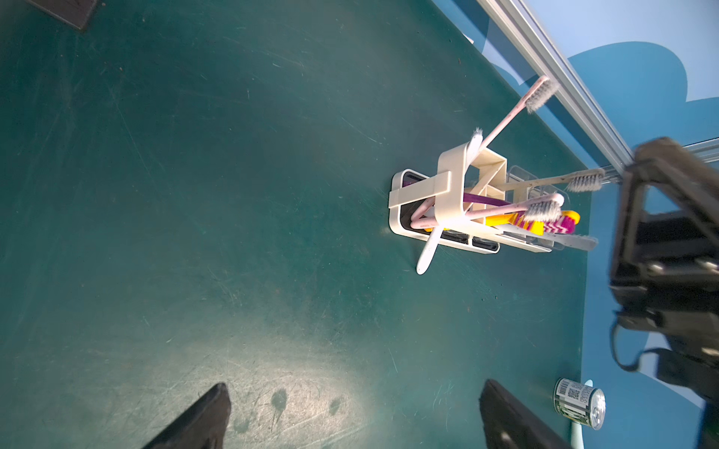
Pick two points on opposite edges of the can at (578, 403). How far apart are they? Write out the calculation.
True size ≈ 7.1 cm
Opposite edges: (573, 420), (585, 385)
Size in pixels = √((585 - 573)² + (420 - 385)²) = 37 px
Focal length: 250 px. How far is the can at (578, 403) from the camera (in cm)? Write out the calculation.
Distance = focal length × true size / size in pixels = 250 × 7.1 / 37 = 48.0 cm
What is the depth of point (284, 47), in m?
0.269
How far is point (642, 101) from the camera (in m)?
0.487
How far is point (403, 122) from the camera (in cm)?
35.0
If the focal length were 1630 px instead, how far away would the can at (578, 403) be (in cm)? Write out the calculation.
Distance = focal length × true size / size in pixels = 1630 × 7.1 / 37 = 312.8 cm
